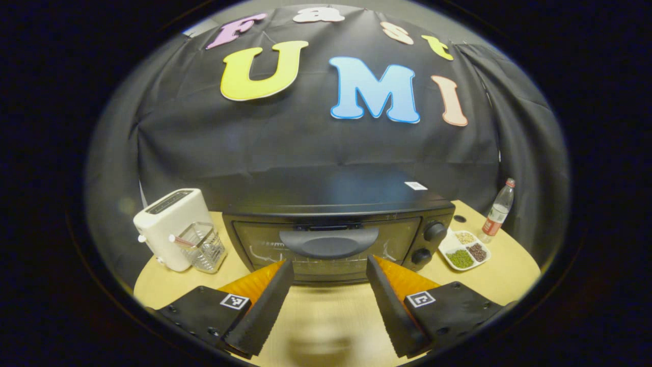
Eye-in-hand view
Tell me how far into the scene the surface at (351, 307) sits, measured from the camera. (in centimeters) 21.6 centimeters
Which of the surface at (276, 124) and the surface at (264, 252) is at the front, depth-wise? the surface at (264, 252)
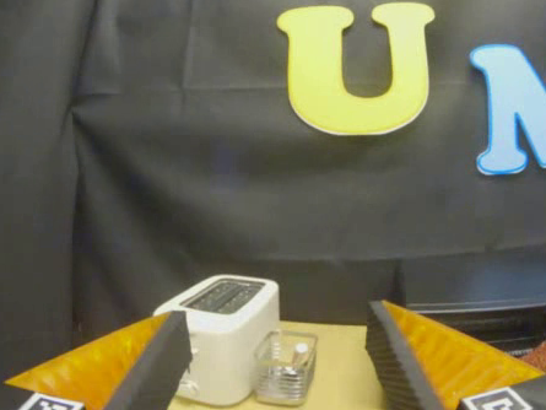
Tell me how far into the scene the surface at (544, 147) sits, measured from the camera. (in centimeters) 70.0 centimeters
Which of the surface at (32, 161) and the surface at (130, 7) is at the front, depth-wise? the surface at (32, 161)
